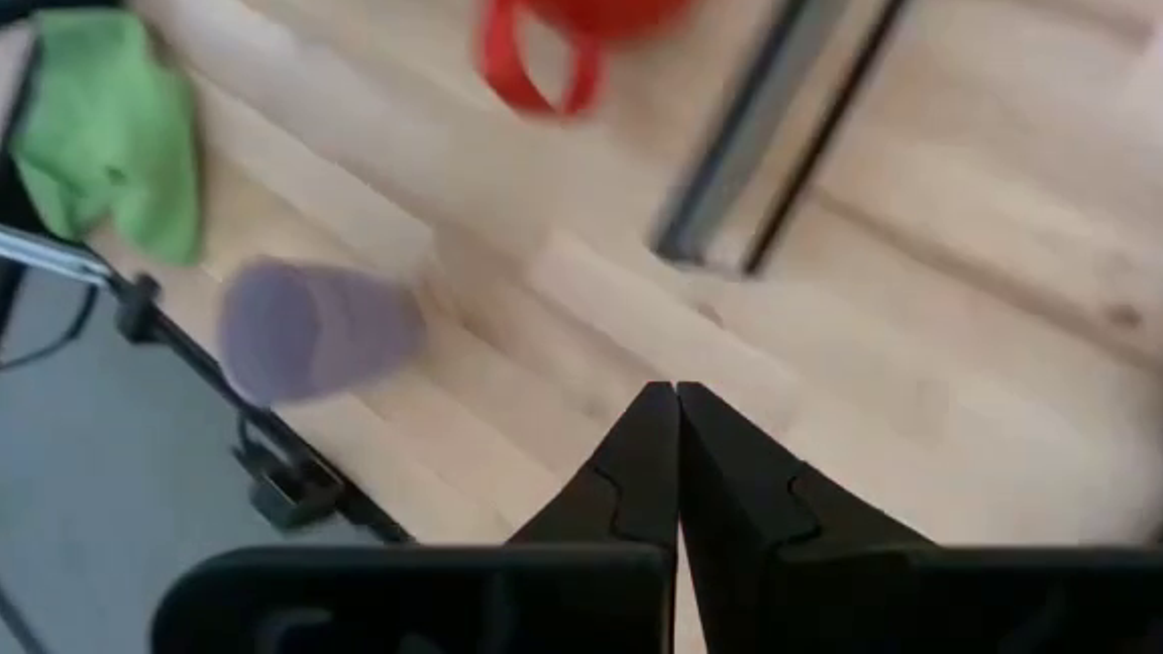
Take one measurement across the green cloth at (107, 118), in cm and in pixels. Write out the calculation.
True size: about 17.3 cm
Opposite edges: (107, 9), (107, 214)
Size in the image = 214 - 9 = 205 px
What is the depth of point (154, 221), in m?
0.51
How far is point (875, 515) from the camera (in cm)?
6.4
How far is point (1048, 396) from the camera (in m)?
0.32
